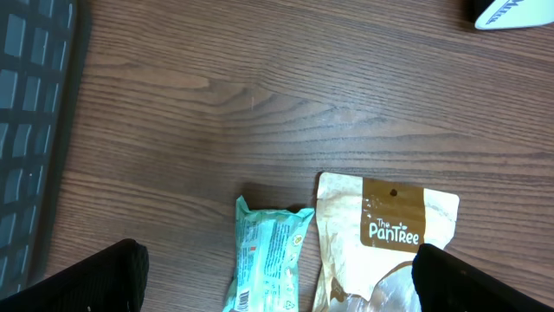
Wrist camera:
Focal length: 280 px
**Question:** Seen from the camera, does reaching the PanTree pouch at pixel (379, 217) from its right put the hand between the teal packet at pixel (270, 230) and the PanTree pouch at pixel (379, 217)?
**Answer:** No

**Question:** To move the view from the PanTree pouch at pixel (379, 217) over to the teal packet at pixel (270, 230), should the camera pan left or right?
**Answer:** Left

